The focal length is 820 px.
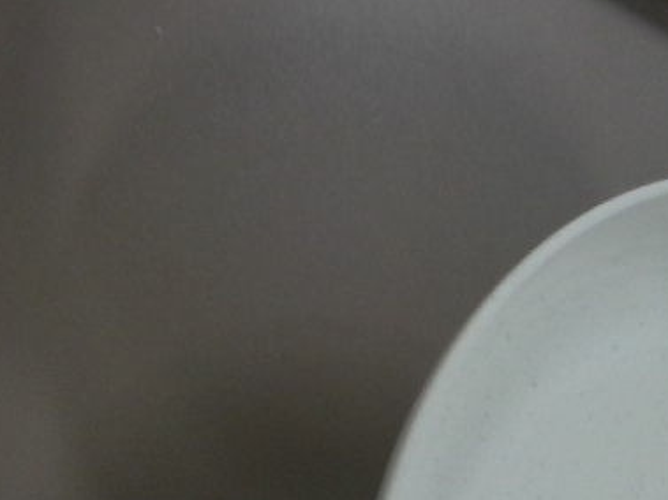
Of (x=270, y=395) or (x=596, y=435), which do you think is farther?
(x=270, y=395)

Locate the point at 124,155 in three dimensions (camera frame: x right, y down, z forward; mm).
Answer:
(-61, -27, 235)

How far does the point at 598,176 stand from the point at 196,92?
0.16 m

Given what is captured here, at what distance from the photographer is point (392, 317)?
0.886 ft

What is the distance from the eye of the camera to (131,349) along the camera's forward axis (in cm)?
23.4

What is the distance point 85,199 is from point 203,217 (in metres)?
0.04

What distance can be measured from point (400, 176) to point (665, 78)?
128 millimetres

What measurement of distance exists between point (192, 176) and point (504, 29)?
12.9cm

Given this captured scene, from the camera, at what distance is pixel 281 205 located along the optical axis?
25.6 cm

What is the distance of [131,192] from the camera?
236 millimetres

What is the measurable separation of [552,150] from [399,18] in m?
0.07

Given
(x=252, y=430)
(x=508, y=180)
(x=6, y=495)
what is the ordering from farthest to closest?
(x=508, y=180) > (x=252, y=430) > (x=6, y=495)

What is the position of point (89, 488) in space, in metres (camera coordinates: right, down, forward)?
(-0.068, 0.067, 0.226)

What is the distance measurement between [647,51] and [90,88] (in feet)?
0.71

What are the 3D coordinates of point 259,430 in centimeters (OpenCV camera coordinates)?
(-2.2, 5.5, 24.8)

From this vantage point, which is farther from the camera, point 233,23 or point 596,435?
point 233,23

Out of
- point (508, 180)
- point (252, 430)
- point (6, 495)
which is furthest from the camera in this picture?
point (508, 180)

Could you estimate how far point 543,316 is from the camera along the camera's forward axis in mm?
180

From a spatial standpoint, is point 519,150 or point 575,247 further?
point 519,150

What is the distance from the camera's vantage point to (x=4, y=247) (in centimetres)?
22.0

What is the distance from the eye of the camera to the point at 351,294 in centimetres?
26.4

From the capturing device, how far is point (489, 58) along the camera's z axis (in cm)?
29.2

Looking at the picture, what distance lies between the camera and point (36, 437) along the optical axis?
0.726ft
